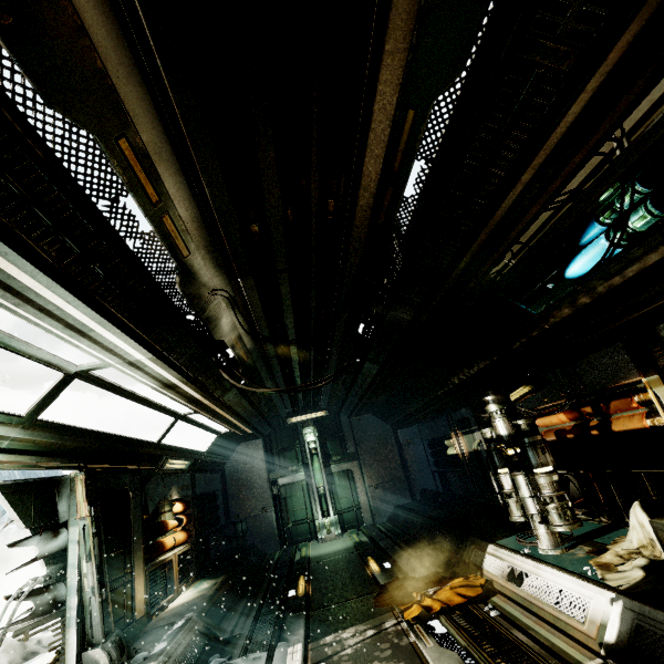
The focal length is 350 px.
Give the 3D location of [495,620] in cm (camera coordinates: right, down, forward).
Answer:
(213, 377, 456)

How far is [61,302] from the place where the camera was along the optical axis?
2931 mm

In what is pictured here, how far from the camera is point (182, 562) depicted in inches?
335

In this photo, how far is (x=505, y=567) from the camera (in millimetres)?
5589

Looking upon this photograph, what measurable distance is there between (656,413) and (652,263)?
2.79 meters

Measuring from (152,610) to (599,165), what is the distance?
10010 millimetres

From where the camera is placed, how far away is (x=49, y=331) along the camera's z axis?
10.8 ft

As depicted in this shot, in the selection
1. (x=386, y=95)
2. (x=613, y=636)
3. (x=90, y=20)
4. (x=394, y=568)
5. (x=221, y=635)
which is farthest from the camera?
(x=394, y=568)

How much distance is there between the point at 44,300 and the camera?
2854 millimetres

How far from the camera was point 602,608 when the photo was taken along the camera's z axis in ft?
12.2

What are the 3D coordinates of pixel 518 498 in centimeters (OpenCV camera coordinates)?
(298, 267, 561)

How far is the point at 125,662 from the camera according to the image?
4.96m

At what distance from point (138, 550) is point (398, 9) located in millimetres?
8306

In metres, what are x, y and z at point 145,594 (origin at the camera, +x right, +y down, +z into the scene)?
(-3.36, 4.73, 6.35)

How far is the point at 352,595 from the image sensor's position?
6719mm

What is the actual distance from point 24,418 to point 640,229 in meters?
6.96

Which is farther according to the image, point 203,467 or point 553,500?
point 203,467

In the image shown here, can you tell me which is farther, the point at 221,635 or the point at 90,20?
the point at 221,635

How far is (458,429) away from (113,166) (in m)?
10.9

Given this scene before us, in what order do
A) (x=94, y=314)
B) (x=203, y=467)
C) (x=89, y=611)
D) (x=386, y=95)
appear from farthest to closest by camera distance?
(x=203, y=467)
(x=89, y=611)
(x=94, y=314)
(x=386, y=95)

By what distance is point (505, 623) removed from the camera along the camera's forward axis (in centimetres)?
450

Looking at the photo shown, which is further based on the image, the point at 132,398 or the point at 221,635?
the point at 221,635

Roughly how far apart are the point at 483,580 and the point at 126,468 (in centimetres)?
657
